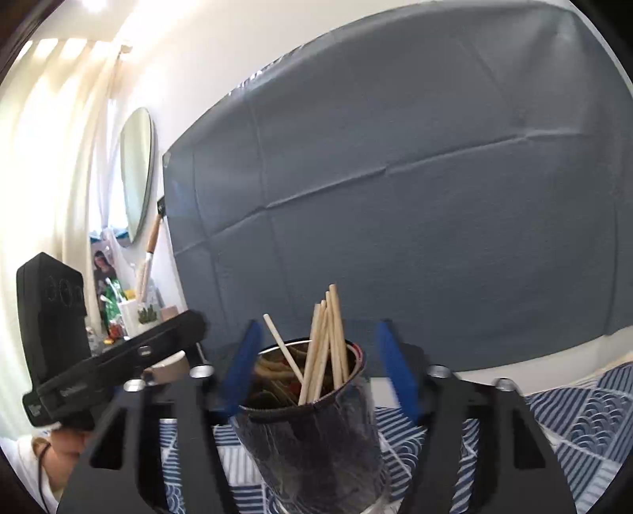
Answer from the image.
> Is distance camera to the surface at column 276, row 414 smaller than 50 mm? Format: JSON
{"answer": false}
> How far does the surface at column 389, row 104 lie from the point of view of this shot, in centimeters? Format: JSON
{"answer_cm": 27.9}
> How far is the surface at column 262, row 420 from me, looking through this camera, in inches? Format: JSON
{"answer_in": 4.2}
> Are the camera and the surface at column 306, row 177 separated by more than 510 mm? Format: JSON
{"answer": false}
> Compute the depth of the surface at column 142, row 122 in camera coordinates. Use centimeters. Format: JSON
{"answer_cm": 62.7}
